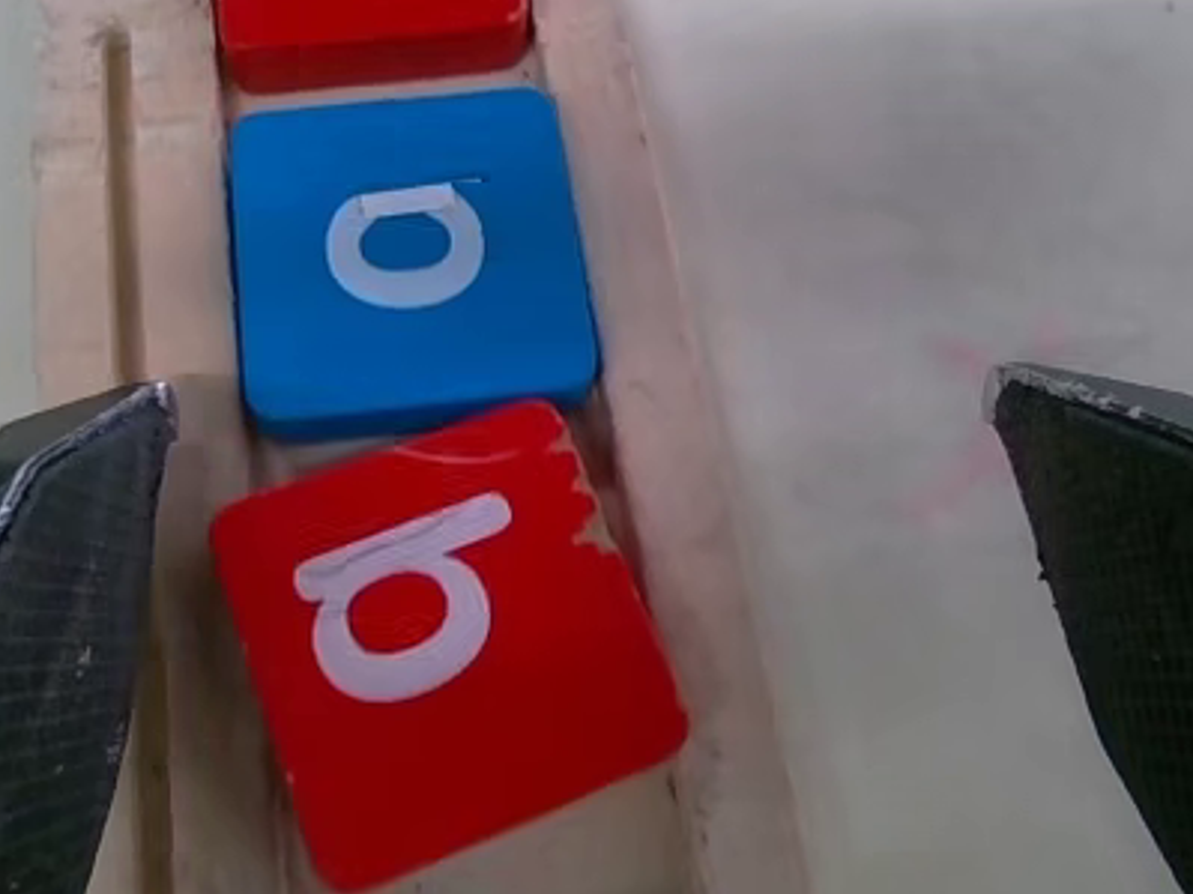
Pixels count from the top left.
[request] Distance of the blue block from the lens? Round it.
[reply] 4in.
